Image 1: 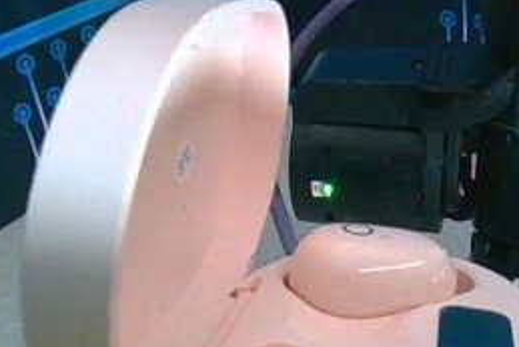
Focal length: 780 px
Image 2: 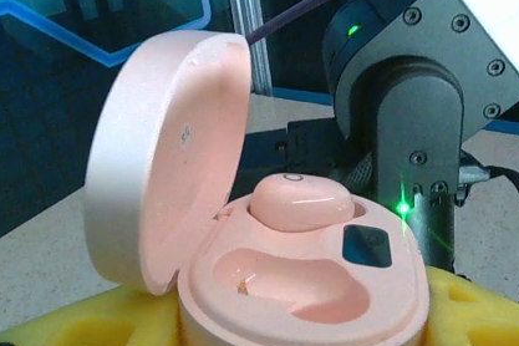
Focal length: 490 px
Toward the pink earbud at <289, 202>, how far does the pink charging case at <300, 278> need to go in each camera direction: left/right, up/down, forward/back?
0.1 inches left, 0.4 inches up and 0.5 inches forward
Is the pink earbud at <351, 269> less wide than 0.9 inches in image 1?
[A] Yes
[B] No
A
